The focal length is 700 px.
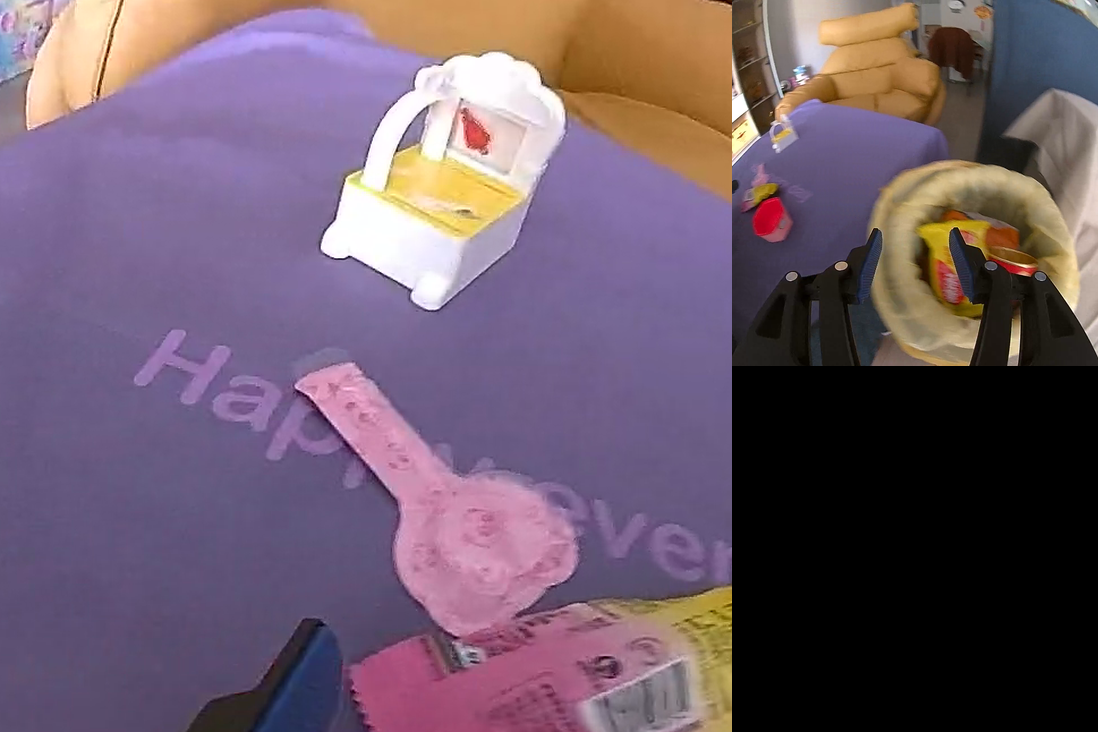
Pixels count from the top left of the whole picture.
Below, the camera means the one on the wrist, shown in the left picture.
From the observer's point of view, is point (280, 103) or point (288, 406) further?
point (280, 103)

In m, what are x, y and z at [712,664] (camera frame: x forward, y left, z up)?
(0.135, -0.078, -0.069)

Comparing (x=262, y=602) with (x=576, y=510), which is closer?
(x=262, y=602)

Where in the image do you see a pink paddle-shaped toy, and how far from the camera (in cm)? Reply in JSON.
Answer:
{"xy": [449, 503], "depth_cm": 18.9}

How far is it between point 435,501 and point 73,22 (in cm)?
45.3

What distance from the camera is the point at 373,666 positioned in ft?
0.486

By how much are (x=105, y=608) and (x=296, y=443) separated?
72mm

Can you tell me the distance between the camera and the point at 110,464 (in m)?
0.182

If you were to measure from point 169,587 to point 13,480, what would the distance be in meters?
0.056

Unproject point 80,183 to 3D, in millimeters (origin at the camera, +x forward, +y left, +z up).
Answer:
(276, 126, 79)

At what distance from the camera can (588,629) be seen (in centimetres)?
14.4

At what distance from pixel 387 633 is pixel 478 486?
55mm

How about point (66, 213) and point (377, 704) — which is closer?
point (377, 704)

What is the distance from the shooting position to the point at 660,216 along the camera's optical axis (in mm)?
356

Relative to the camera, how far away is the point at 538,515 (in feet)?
0.630

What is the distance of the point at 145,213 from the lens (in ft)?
0.874

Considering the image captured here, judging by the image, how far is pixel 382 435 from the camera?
0.670ft

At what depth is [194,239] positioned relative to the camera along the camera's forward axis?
26.0cm

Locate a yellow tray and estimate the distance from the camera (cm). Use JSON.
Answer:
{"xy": [449, 186], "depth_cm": 26.6}
